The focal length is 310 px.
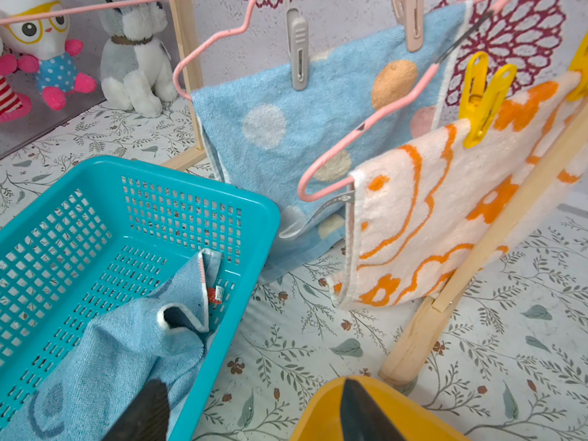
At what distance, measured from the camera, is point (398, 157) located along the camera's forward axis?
0.206 m

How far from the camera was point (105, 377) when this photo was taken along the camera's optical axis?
23.9 cm

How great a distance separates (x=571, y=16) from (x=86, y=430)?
0.663m

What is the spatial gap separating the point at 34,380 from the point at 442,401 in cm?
41.0

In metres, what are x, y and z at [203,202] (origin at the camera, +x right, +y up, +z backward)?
(-0.107, 0.020, -0.350)

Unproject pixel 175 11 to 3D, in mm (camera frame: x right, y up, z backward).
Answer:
(-156, 254, -388)

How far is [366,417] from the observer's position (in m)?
0.079

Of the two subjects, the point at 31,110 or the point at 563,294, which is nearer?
the point at 563,294

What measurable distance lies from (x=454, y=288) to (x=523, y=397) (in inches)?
4.42

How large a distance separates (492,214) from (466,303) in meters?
0.127

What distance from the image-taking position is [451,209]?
287 mm

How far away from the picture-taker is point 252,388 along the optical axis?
0.307m

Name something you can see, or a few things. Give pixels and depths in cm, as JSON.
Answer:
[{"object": "grey dog", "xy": [132, 48], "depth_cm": 55.8}, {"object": "teal basket", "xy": [177, 176], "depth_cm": 34.8}, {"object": "orange-printed white towel", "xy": [437, 201], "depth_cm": 26.4}]

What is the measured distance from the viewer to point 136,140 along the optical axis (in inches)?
22.35

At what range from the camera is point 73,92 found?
0.608 metres

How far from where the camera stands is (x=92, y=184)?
1.178ft

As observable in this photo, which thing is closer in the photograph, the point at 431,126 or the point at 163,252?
the point at 431,126
